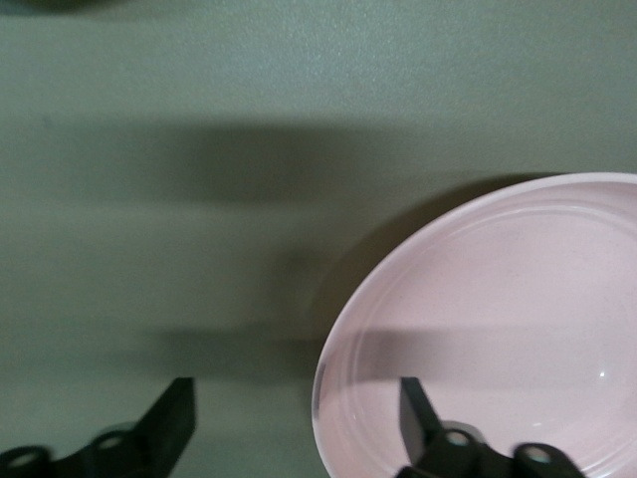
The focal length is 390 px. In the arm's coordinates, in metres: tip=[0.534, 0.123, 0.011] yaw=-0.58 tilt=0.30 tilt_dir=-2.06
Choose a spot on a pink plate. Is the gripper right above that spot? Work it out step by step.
Pink plate: at (518, 329)
Spot straight below the gripper: (298, 359)
Offset right in the picture ~ 0.101 m
Offset up in the picture ~ 0.016 m
Picture right, in the arm's axes = (cos(yaw), sin(yaw)) = (cos(-0.58), sin(-0.58)) = (0.836, -0.548)
Picture up, in the arm's axes = (-sin(yaw), cos(yaw)) = (0.548, 0.836)
Move = offset right * picture right + offset up * picture up = 0.101 * (0.836, -0.548) + 0.016 * (0.548, 0.836) = (0.093, -0.042) m
New position = tip + move = (0.534, 0.123) + (0.093, -0.042) = (0.627, 0.081) m
Length of the move = sqrt(0.093**2 + (-0.042)**2) = 0.102 m
Lined up (within 0.02 m)? 0.102 >= 0.02, so no
